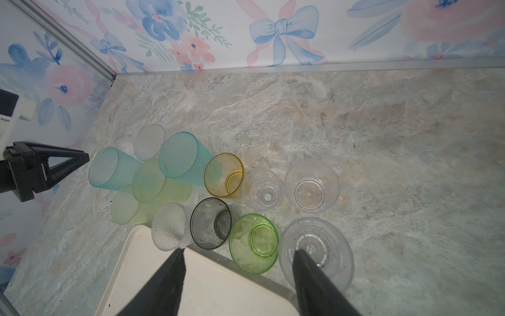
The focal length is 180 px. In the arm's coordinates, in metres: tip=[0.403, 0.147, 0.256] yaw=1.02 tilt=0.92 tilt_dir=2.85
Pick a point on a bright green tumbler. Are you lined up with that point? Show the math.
Bright green tumbler: at (254, 243)
Spot straight below the gripper: (279, 247)
Offset right in the image ≈ -0.051 m
Offset up in the image ≈ 0.004 m
Image right, in the arm's axes = (cos(yaw), sin(yaw)) = (cos(1.02), sin(1.02)) = (0.523, 0.852)
Image up, in the arm's axes = (-sin(yaw), cos(yaw)) = (-0.852, 0.523)
Move = offset right * image right + offset up * image up = -0.051 * (0.523, 0.852) + 0.004 * (-0.852, 0.523) = (-0.030, -0.041) m
Target = tip + move = (0.403, 0.147) + (-0.030, -0.041) = (0.373, 0.106) m
Length of the move = sqrt((-0.030)^2 + (-0.041)^2) = 0.051 m
Lined up (within 0.02 m)? 0.051 >= 0.02, so no
